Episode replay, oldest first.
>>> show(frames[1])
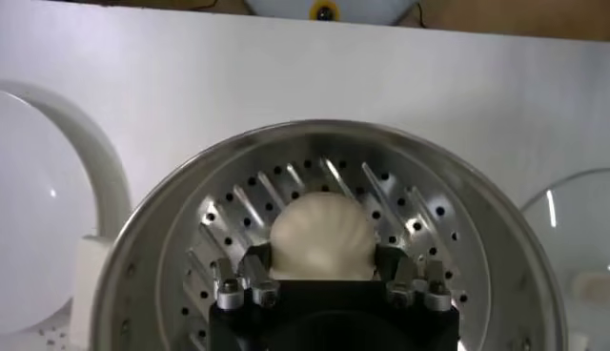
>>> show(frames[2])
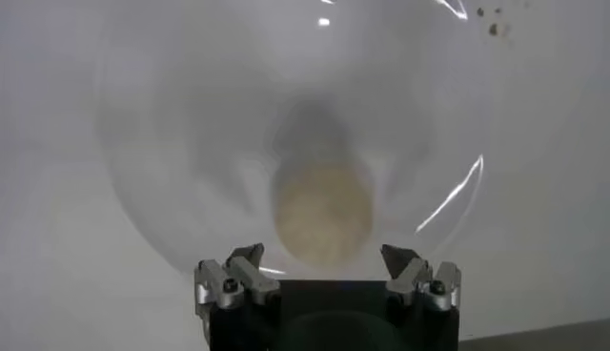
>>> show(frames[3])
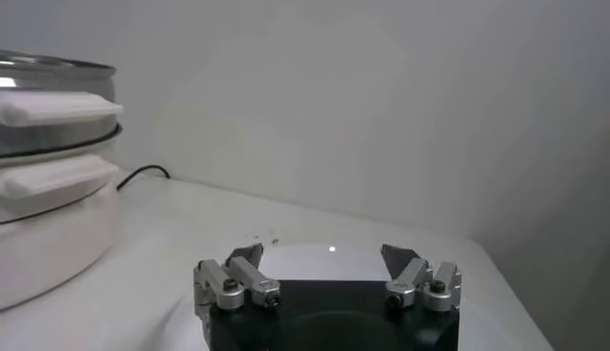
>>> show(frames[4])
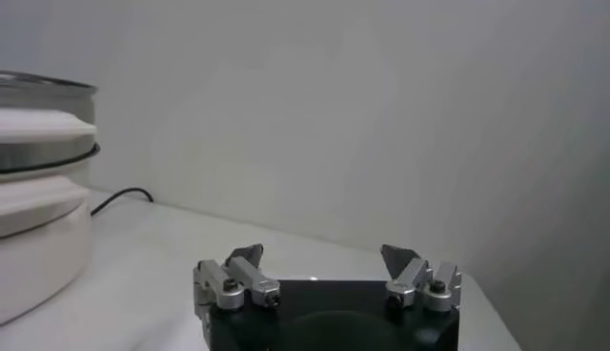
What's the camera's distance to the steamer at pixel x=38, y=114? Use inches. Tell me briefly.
10.0 inches, roughly.
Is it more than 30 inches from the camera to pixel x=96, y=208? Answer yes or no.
no
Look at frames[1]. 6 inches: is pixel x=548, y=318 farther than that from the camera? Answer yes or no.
yes
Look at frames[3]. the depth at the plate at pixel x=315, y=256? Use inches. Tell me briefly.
Looks like 16.3 inches.
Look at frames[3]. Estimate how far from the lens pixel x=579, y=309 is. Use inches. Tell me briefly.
Somewhere near 22.4 inches.
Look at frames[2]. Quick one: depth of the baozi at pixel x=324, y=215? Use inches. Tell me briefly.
Looks like 10.7 inches.
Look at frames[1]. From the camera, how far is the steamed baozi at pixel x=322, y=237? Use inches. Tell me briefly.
The steamed baozi at pixel x=322, y=237 sits about 8.4 inches away.
